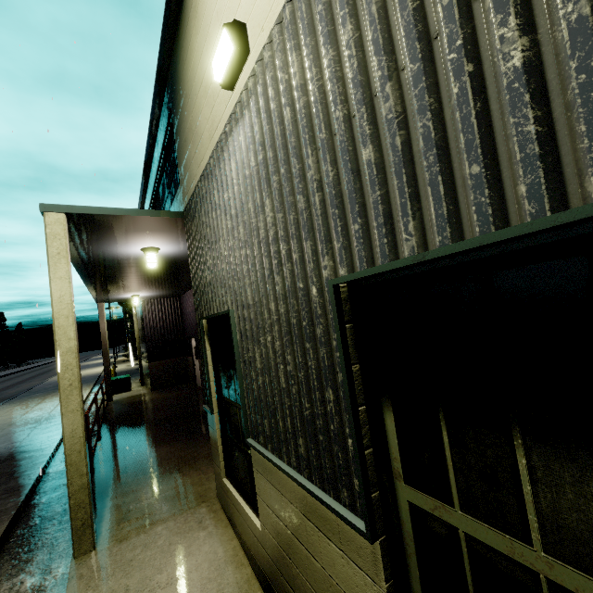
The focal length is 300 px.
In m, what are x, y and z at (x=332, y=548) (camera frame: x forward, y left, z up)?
(2.14, -0.26, -1.82)

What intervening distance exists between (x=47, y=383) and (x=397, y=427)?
125 feet

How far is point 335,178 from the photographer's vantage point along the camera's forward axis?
176 centimetres

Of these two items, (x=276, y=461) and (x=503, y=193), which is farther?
(x=276, y=461)

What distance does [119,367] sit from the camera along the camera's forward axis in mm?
37531

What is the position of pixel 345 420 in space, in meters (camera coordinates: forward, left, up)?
(1.88, -0.31, -0.79)

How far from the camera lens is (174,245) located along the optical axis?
272 inches

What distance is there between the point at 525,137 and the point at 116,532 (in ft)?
21.1

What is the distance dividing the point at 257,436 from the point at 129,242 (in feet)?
16.7

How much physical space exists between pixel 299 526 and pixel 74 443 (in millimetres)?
3580

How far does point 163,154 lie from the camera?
683cm

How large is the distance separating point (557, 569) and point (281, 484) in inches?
84.5

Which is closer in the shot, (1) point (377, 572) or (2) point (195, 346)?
(1) point (377, 572)

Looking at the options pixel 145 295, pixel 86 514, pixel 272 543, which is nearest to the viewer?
pixel 272 543

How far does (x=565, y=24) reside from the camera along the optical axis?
85 cm

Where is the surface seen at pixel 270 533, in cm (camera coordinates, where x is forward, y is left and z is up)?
(313, 28, -250)

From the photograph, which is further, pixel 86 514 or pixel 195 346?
pixel 195 346

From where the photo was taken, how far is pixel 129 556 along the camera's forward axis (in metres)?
4.03

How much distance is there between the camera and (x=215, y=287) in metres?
4.05

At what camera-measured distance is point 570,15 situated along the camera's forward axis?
85 cm

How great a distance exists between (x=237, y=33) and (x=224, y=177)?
1.26 meters

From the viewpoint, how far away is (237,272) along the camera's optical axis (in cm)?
328

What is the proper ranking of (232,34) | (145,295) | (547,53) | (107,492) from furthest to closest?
(145,295) > (107,492) > (232,34) > (547,53)
